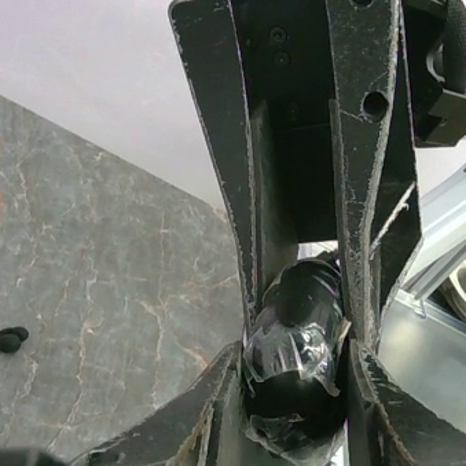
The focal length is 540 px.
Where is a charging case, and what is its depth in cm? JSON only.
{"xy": [298, 325], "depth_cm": 13.3}
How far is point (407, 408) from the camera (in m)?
0.096
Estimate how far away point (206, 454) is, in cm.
7.6
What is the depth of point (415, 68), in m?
0.273
